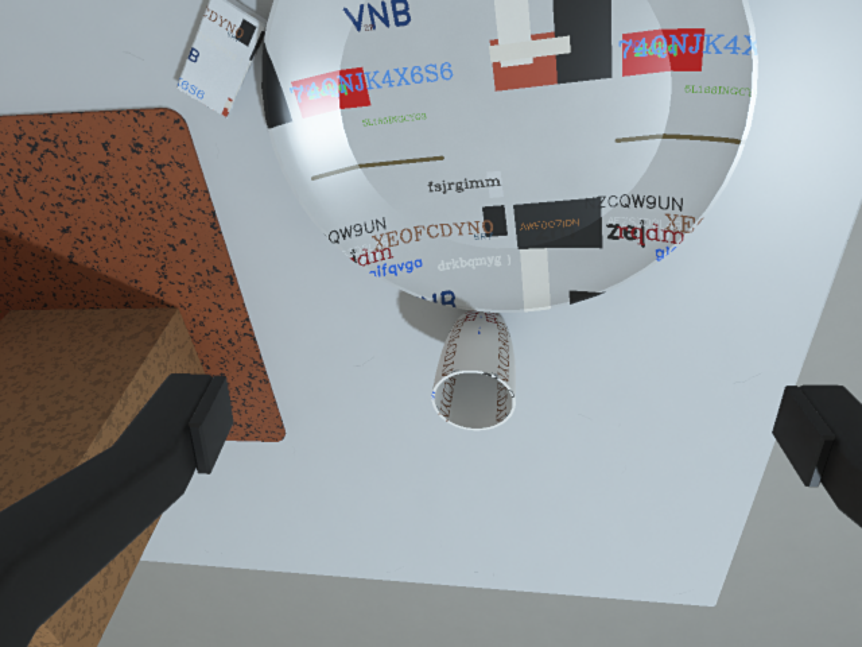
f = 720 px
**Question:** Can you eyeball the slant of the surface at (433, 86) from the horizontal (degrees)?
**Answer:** 0 deg

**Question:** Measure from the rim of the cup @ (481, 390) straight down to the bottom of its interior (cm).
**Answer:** 5.9 cm

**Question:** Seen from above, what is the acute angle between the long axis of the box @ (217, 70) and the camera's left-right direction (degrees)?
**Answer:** 59 deg

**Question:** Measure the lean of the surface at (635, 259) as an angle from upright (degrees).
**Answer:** 61 deg

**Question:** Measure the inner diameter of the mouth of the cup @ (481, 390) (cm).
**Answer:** 4.4 cm

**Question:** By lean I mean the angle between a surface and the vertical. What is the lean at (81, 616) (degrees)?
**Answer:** 0 deg

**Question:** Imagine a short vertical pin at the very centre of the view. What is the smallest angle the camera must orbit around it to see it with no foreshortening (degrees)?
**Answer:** 50 deg

